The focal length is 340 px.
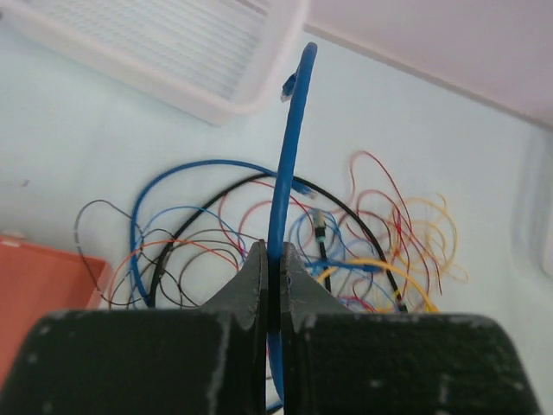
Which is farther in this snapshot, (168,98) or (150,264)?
(168,98)

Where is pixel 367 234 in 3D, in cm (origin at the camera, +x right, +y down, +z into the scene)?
(12.7, 3.5, 48.5)

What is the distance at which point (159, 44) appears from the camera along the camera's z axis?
46.6 cm

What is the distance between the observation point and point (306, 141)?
19.73 inches

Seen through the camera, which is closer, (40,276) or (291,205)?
(40,276)

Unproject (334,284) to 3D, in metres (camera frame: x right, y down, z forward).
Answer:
(0.073, 0.098, 0.448)

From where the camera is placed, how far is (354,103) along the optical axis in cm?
55.4

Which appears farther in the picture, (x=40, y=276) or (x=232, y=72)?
(x=232, y=72)

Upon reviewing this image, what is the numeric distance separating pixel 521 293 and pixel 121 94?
0.67 metres

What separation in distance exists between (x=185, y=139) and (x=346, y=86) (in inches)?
11.26

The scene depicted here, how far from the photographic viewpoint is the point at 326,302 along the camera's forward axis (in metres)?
0.08

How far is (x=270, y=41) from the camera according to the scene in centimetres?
48.1

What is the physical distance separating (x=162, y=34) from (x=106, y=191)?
0.24 meters

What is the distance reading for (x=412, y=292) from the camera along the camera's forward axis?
18.93 inches

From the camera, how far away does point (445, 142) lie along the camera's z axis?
1.952ft

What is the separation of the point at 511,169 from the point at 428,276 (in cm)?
30.7

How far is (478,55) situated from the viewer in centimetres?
59.8
